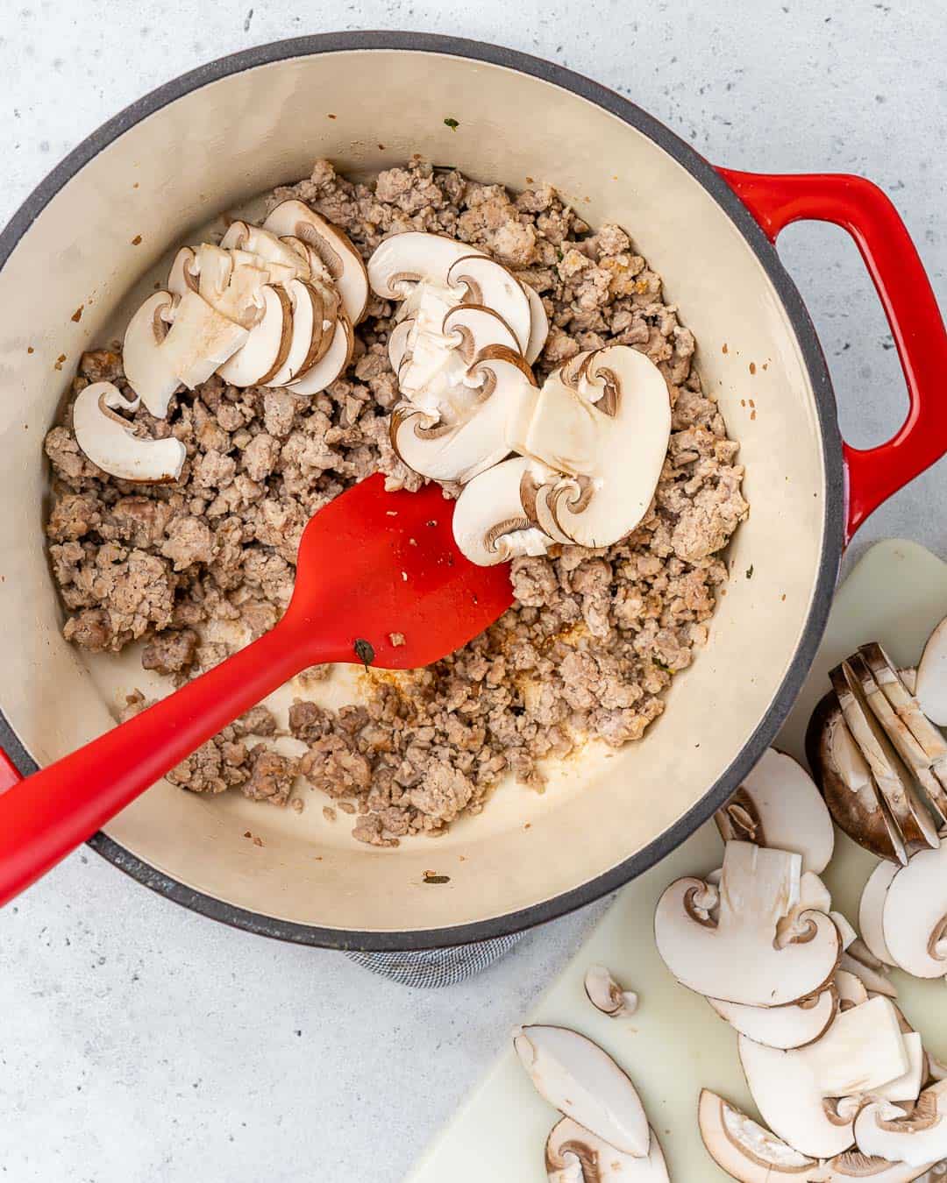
open gripper how much for the sliced mushroom @ (601, 442), in cm? Answer: 4.5 centimeters
Does the spatula head stretch wider than 9 centimeters? Answer: no
What distance separates the gray kitchen towel @ (437, 962) from the spatula head @ (391, 580), in cm? Answer: 13.7 centimeters
How far is the sliced mushroom @ (601, 442) from where the picture was taken, in cm? Answer: 50.7 centimeters
